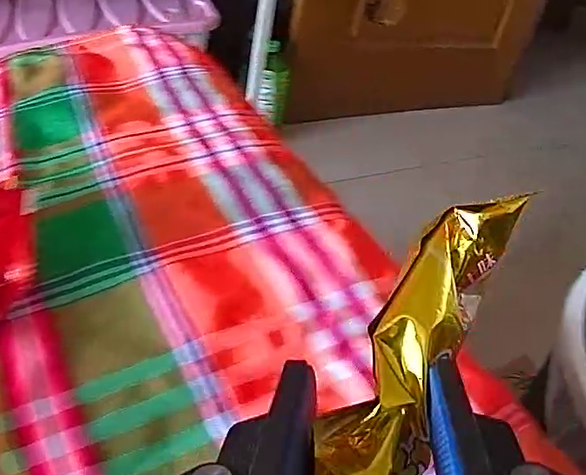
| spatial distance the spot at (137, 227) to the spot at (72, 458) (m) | 0.117 |
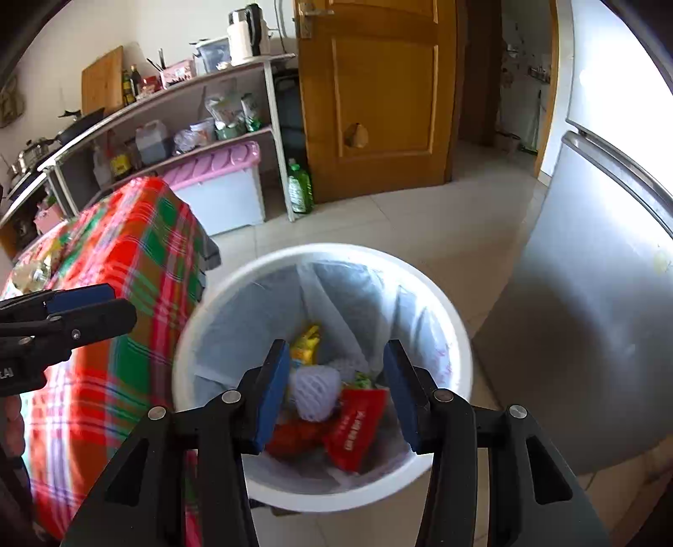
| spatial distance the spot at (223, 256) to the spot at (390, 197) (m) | 0.857 |
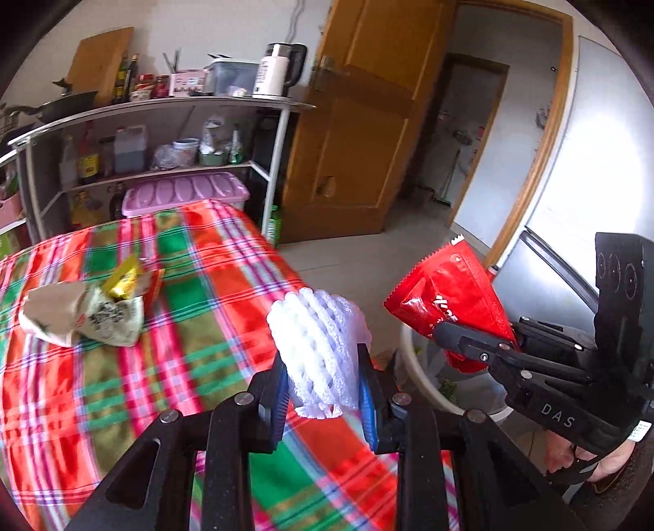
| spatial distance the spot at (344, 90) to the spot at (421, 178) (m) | 2.358 |
